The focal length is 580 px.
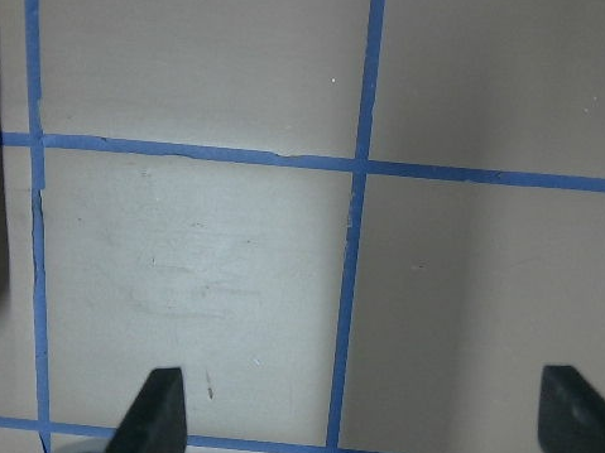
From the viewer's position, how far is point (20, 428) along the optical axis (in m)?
0.478

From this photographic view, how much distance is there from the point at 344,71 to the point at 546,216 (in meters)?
0.183

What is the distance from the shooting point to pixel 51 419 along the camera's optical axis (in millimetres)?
477

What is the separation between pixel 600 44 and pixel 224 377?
373mm

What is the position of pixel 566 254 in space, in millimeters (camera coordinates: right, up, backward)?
(198, -21, -433)

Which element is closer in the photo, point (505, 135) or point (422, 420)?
point (505, 135)

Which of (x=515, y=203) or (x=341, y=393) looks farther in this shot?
(x=341, y=393)

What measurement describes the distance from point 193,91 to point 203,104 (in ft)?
0.038

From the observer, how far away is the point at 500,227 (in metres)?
0.433

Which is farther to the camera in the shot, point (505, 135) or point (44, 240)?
point (44, 240)

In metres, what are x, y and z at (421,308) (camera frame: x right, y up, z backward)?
(0.091, -0.063, -0.445)

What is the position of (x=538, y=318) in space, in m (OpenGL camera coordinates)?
(0.180, -0.070, -0.441)

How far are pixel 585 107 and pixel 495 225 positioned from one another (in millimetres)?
105

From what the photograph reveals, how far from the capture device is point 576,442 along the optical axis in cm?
11.5

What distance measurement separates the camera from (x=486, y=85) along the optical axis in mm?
419

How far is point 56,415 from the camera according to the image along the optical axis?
476 mm

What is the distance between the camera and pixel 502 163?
426 millimetres

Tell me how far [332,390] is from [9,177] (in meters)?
0.297

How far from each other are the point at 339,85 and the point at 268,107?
0.054 m

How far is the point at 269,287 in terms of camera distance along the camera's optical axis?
1.475 feet

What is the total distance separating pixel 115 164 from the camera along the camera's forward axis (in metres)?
0.442
